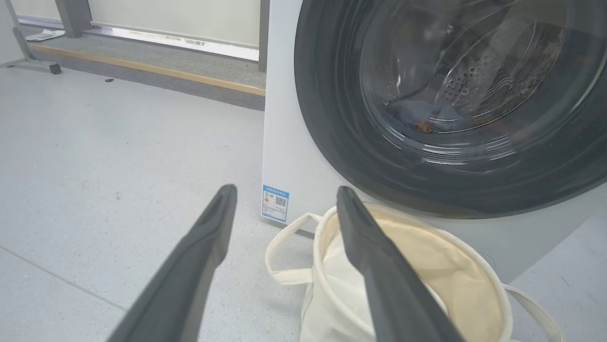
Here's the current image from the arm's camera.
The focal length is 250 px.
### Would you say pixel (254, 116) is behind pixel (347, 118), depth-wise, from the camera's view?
yes

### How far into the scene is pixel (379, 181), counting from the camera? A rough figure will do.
47 centimeters

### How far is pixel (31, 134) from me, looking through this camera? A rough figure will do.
96 centimeters

